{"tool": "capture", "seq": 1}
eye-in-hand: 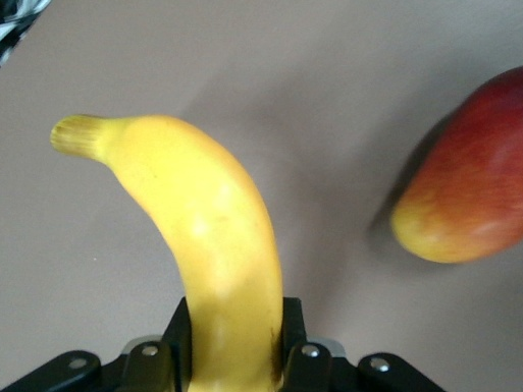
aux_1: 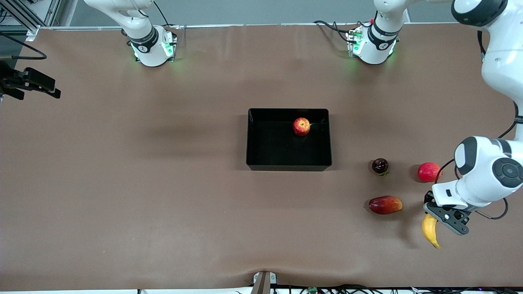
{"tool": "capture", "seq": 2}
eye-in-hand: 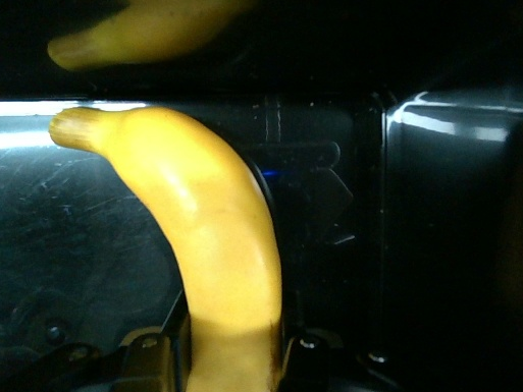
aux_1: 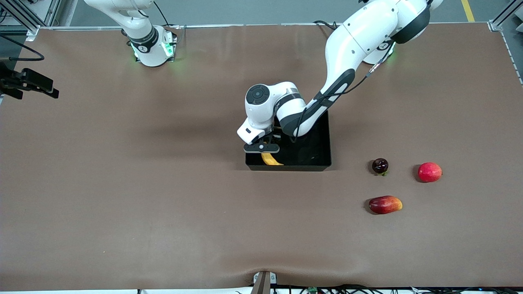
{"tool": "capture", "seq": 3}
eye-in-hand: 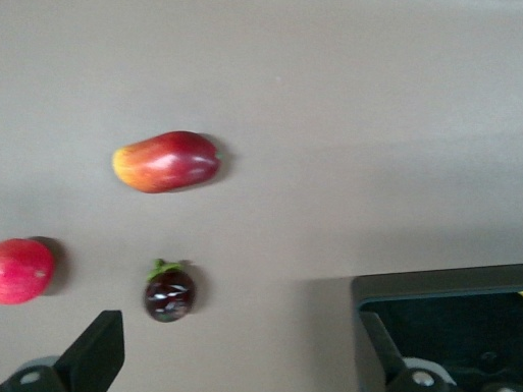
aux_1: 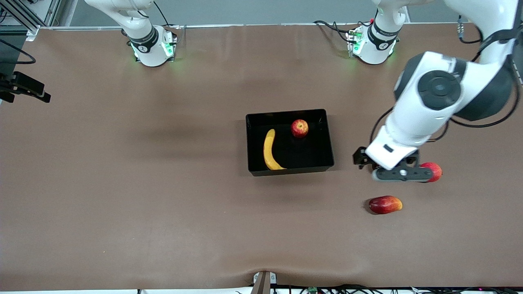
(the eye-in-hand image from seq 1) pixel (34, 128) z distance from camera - 28.4 centimetres
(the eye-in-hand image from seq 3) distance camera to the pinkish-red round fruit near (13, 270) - 44.2 centimetres
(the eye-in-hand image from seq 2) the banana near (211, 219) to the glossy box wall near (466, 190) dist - 8.1 centimetres
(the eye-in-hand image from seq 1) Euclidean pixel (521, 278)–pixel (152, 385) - 23.0 centimetres
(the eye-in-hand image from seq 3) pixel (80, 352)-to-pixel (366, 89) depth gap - 32.9 centimetres
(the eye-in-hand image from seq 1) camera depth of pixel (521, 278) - 23.6 centimetres
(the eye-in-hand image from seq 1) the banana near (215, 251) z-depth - 13.2 centimetres
